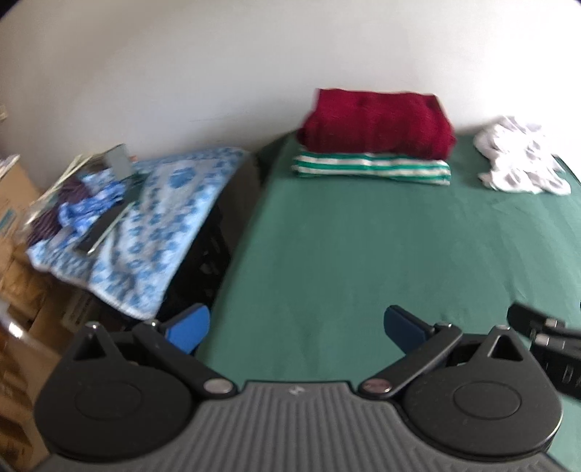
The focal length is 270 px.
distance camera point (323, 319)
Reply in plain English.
From the viewpoint of this photo, point (323, 319) is 0.276 metres away.

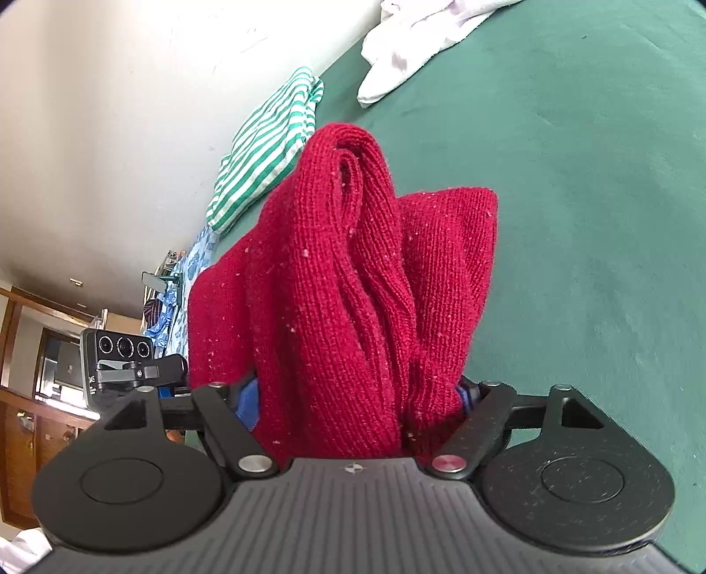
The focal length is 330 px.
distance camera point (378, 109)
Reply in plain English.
From the viewpoint of this photo, point (378, 109) is 0.287 metres away.

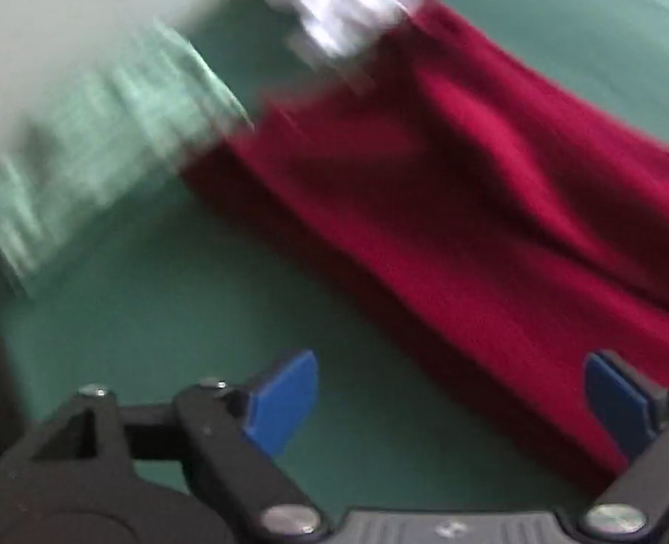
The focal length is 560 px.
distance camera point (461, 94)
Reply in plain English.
From the viewpoint of this photo, point (461, 94) is 0.385 metres away.

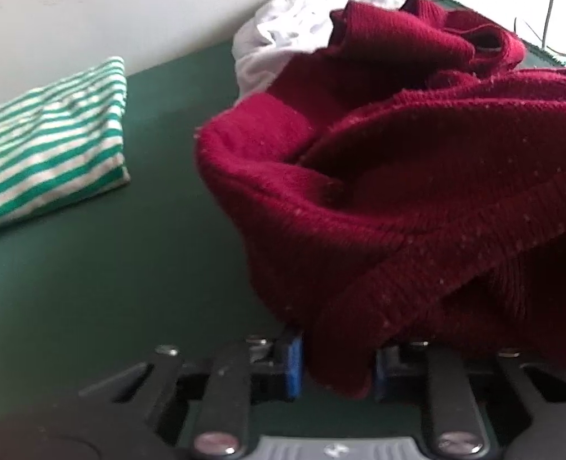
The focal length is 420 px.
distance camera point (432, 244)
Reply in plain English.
From the viewpoint of this photo, point (432, 244) is 0.102 metres away.

